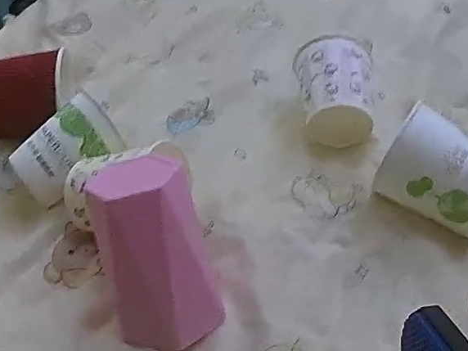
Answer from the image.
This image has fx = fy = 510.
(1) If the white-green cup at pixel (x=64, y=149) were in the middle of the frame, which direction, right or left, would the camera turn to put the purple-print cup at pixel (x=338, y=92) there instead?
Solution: Right
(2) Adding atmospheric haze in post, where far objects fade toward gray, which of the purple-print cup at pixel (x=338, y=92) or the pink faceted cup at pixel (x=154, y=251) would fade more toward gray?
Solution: The purple-print cup
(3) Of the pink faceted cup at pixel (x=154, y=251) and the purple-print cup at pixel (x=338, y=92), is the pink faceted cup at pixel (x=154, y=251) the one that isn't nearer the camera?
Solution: No
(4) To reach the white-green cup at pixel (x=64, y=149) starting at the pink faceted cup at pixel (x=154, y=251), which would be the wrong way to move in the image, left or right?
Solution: Right
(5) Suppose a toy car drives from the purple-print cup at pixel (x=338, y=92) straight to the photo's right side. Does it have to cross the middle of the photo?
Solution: No
